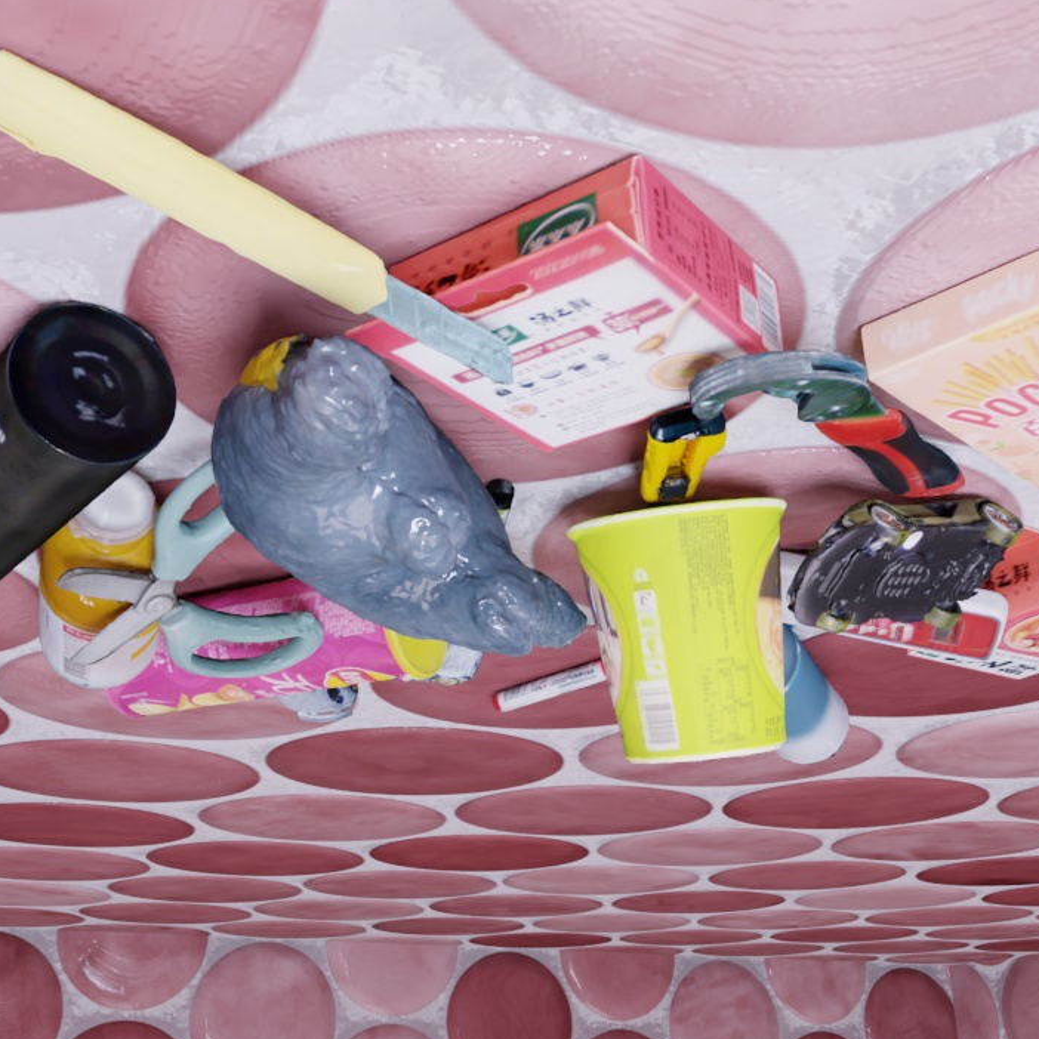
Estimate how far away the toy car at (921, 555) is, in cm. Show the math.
Opposite edges: (790, 608), (1021, 522)
Real span across the view ≈ 12.4 cm
Span in pixels = √((1021 - 790)² + (608 - 522)²) = 246 px
Focal length ≈ 1360 px
Distance from the camera = focal length × real span / span in pixels = 1360 × 12.4 / 246 = 68.6 cm
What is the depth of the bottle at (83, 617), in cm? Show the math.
Opposite edges: (120, 477), (120, 685)
Real span across the view ≈ 11.0 cm
Span in pixels = 685 - 477 = 208 px
Distance from the camera = focal length × real span / span in pixels = 1360 × 11.0 / 208 = 71.9 cm
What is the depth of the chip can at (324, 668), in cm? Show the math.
Opposite edges: (106, 694), (463, 649)
Real span across the view ≈ 21.5 cm
Span in pixels = √((463 - 106)² + (694 - 649)²) = 360 px
Distance from the camera = focal length × real span / span in pixels = 1360 × 21.5 / 360 = 81.2 cm
